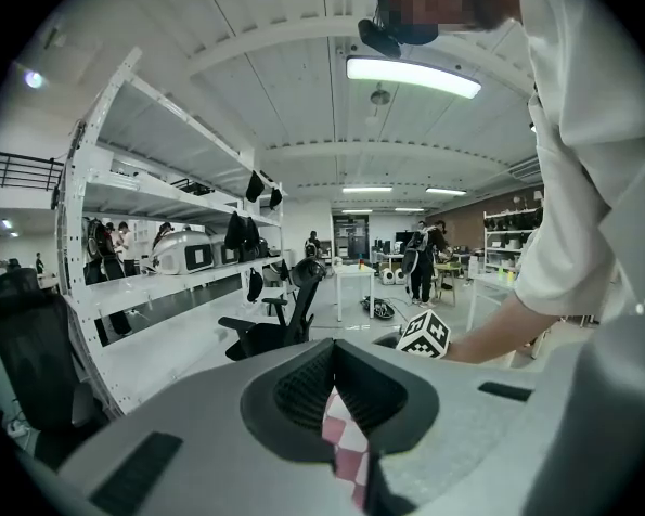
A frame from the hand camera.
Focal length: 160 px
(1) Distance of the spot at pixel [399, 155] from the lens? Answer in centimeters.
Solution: 244
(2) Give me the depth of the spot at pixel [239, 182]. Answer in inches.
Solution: 61
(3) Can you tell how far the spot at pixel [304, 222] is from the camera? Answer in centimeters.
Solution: 521
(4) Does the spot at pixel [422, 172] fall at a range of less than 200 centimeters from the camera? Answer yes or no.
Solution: No.
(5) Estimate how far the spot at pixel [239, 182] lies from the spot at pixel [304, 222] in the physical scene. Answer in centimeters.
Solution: 368
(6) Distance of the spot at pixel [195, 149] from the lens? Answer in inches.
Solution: 32
